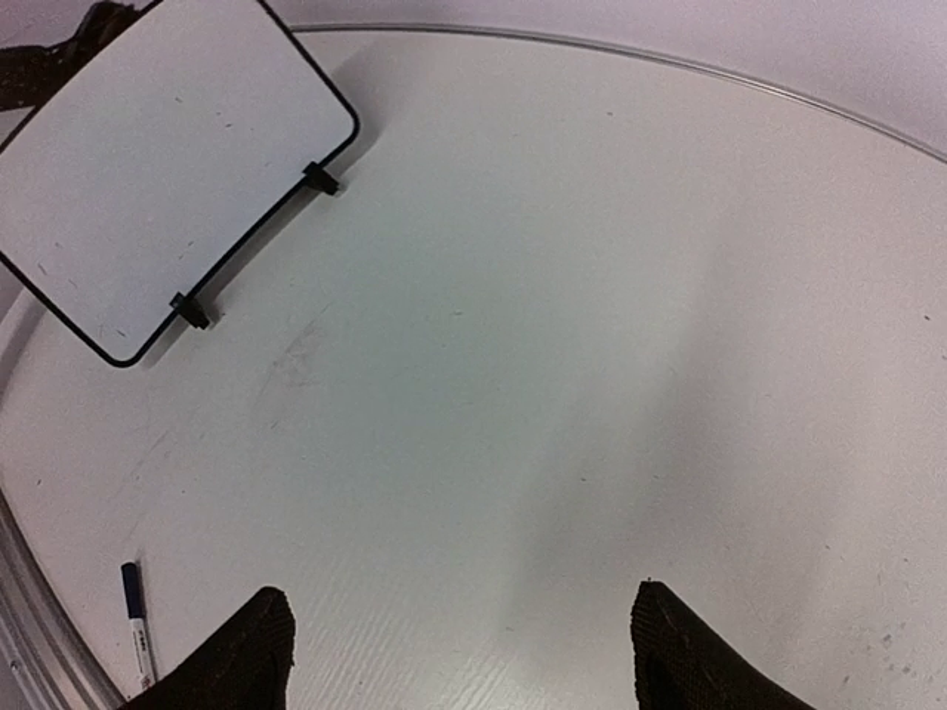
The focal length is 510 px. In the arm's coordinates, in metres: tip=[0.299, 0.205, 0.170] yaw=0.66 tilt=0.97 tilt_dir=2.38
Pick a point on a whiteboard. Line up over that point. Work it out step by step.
Whiteboard: at (188, 129)
Going straight down, the gripper lands at: (539, 608)
Error right in the picture ≈ -0.224 m
Error up in the picture ≈ 0.307 m
Picture right, in the arm's axes = (cos(yaw), sin(yaw)) = (cos(0.66), sin(0.66)) = (0.790, 0.613)
Picture up, in the arm's axes = (-sin(yaw), cos(yaw)) = (-0.613, 0.790)
Move = error right × picture right + error up × picture up = -0.224 × (0.790, 0.613) + 0.307 × (-0.613, 0.790) = (-0.365, 0.105) m
Goal = tip + move = (0.299, 0.205) + (-0.365, 0.105) = (-0.066, 0.310) m
Distance to move = √((-0.365)² + 0.105²) = 0.380 m
Lined up before moving (within 0.02 m)? 0.380 ≥ 0.02, so no
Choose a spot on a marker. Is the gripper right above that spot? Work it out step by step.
Marker: at (129, 570)
Going straight down, the gripper lands at: (539, 608)
Error right in the picture ≈ -0.296 m
Error up in the picture ≈ 0.005 m
Picture right, in the arm's axes = (cos(yaw), sin(yaw)) = (cos(0.66), sin(0.66)) = (0.790, 0.613)
Picture up, in the arm's axes = (-sin(yaw), cos(yaw)) = (-0.613, 0.790)
Move = error right × picture right + error up × picture up = -0.296 × (0.790, 0.613) + 0.005 × (-0.613, 0.790) = (-0.237, -0.177) m
Goal = tip + move = (0.299, 0.205) + (-0.237, -0.177) = (0.062, 0.028) m
Distance to move = √((-0.237)² + (-0.177)²) = 0.296 m
Lined up (within 0.02 m)? 0.296 ≥ 0.02, so no
